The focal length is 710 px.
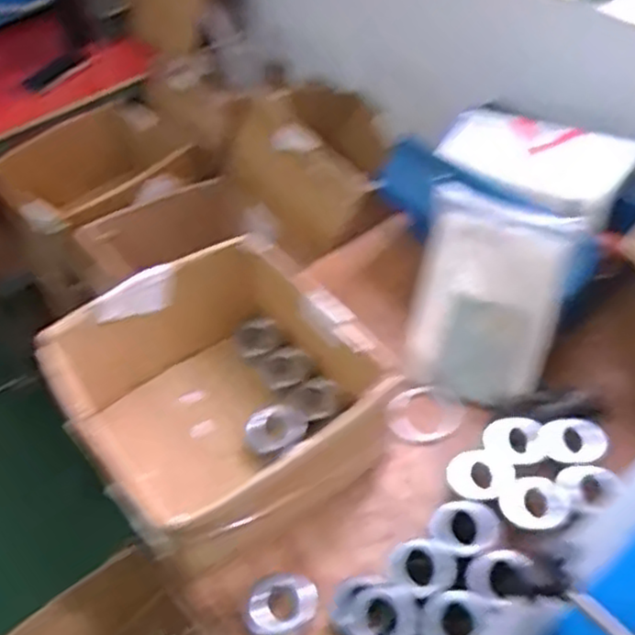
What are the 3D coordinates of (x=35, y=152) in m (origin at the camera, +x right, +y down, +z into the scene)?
(-0.576, -0.337, 1.462)

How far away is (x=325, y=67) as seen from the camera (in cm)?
176.1

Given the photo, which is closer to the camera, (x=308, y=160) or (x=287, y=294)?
(x=287, y=294)

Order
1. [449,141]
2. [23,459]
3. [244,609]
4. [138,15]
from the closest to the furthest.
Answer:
1. [244,609]
2. [449,141]
3. [138,15]
4. [23,459]

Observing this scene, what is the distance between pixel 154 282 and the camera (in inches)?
36.92

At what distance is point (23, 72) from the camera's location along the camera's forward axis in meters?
1.750

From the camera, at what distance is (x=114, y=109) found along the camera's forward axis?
1.476 m

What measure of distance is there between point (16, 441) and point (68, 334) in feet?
3.745

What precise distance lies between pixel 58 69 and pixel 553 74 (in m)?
1.139

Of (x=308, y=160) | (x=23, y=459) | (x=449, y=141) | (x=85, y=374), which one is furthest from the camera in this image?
(x=23, y=459)

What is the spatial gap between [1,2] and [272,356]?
126.2 centimetres

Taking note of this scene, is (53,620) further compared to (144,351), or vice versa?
(144,351)

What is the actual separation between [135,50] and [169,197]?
1.564 ft

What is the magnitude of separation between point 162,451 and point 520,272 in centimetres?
53.8

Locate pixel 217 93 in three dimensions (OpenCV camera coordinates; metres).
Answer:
(-0.197, -0.441, 1.398)

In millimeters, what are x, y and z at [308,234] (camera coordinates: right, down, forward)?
(-15, -148, 1263)

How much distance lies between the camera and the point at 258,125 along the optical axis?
1.309 metres

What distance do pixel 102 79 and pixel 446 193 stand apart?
996 millimetres

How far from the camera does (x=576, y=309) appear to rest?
40.80 inches

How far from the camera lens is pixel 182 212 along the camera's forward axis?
1324mm

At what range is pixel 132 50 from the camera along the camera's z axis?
160.0 cm

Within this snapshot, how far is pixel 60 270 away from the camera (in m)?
1.376

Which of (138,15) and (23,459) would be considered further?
(23,459)
